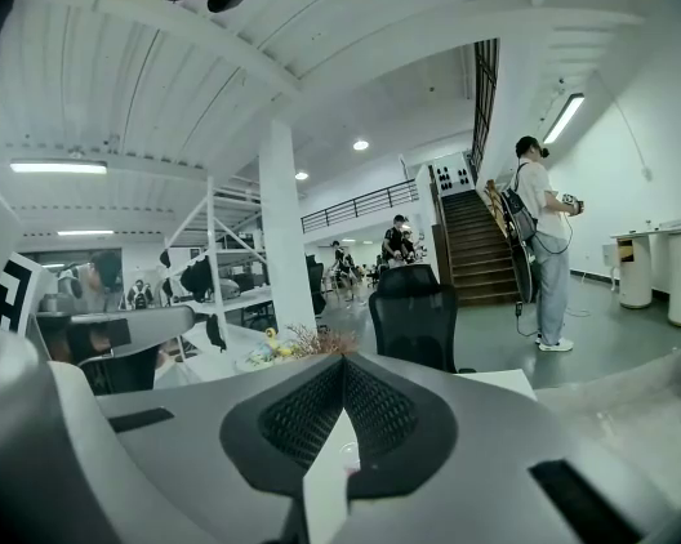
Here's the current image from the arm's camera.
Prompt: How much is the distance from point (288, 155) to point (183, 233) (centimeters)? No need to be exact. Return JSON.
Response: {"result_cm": 144}

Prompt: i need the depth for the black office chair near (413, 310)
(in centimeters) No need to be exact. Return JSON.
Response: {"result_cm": 104}

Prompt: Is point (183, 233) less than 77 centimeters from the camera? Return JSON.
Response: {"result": false}

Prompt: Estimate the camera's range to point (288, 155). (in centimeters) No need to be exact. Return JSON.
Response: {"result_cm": 156}

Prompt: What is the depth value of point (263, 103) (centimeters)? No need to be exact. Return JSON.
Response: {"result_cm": 140}

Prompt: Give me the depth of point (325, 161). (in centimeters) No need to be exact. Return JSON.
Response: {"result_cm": 641}

